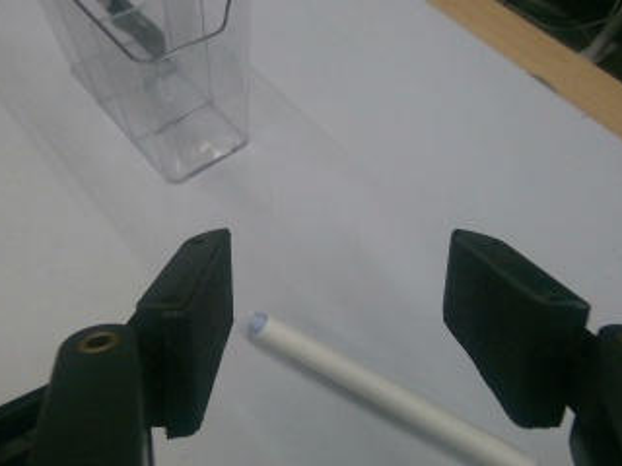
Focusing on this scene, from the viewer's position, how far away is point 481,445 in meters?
0.19

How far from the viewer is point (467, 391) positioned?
0.691 ft

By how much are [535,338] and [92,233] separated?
0.22 metres

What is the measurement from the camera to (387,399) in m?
0.19

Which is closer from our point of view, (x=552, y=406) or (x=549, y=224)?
(x=552, y=406)

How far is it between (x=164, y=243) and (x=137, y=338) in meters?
0.17

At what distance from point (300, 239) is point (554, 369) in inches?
6.92

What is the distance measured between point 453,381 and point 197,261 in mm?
172

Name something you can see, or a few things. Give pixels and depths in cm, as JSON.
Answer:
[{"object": "white pen", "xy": [368, 383], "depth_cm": 19.4}]

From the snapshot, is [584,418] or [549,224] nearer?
[584,418]

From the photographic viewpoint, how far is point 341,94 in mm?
304

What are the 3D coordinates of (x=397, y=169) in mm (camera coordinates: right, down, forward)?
(56, -41, 276)

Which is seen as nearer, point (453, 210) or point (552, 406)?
point (552, 406)

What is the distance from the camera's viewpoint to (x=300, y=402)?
19.6cm

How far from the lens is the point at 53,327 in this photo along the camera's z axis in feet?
0.64

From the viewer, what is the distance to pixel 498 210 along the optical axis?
27.1 cm

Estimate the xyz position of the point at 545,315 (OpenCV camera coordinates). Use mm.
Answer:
(38, 13, 69)

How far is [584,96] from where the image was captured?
1.206 feet
